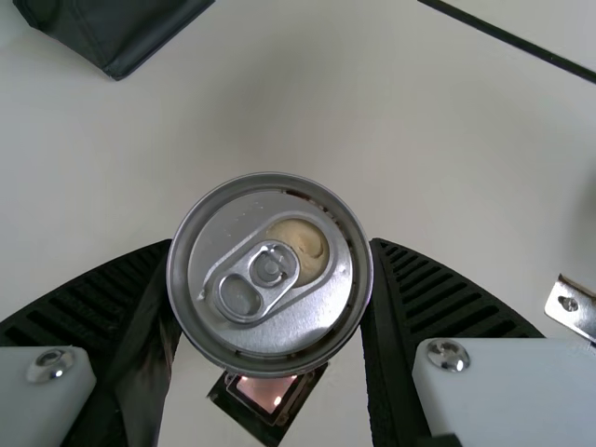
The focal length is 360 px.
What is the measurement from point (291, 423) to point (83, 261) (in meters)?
0.201

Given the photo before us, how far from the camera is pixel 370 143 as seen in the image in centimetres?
33.7

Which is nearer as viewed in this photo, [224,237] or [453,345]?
[453,345]

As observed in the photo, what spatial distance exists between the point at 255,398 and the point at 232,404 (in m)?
0.017

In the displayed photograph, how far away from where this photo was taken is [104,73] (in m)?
0.352

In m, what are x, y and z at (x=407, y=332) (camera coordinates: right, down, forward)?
(0.024, 0.026, 0.081)

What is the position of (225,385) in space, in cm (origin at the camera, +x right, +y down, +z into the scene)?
(-5.2, 12.0, 25.9)

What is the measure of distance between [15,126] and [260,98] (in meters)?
0.224

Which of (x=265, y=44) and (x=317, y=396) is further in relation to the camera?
(x=265, y=44)

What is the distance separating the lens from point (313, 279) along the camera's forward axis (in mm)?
101

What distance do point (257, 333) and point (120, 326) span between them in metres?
0.033

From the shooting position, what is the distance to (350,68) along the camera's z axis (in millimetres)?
369

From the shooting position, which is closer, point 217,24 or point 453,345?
point 453,345

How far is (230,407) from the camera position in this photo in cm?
25.4

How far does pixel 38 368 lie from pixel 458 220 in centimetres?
31.2

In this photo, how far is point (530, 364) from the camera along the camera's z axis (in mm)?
65

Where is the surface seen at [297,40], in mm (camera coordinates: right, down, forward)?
(-1, -186, 379)

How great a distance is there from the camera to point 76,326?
0.262 feet

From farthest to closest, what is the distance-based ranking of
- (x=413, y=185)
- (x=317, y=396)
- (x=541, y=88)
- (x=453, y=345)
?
(x=541, y=88)
(x=413, y=185)
(x=317, y=396)
(x=453, y=345)

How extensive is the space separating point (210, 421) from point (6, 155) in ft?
0.931

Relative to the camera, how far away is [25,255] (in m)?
0.285

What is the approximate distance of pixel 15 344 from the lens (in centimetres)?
7.4

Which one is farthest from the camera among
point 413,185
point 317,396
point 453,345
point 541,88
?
point 541,88
